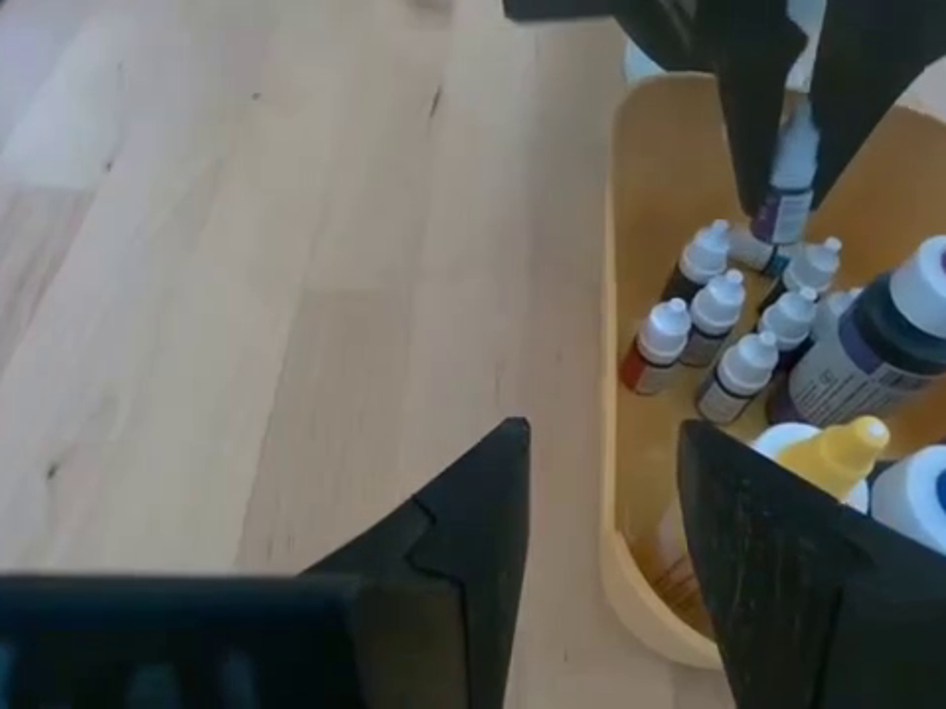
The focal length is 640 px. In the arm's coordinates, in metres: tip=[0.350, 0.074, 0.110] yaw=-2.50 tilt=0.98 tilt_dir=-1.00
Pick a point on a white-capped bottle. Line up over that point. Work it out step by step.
White-capped bottle: at (735, 382)
Where the gripper would land: (544, 622)
Error right in the image ≈ 0.063 m
Error up in the image ≈ 0.075 m
Image right, in the arm's axes = (cos(yaw), sin(yaw)) = (cos(-2.50), sin(-2.50)) = (-0.801, -0.598)
Image up, in the arm's axes = (-sin(yaw), cos(yaw)) = (0.598, -0.801)
Move = error right × image right + error up × image up = 0.063 × (-0.801, -0.598) + 0.075 × (0.598, -0.801) = (-0.006, -0.098) m
Target = tip + move = (0.350, 0.074) + (-0.006, -0.098) = (0.344, -0.024) m
Distance to move = √((-0.006)² + (-0.098)²) = 0.098 m
Lined up before moving (within 0.02 m)? 0.098 ≥ 0.02, so no
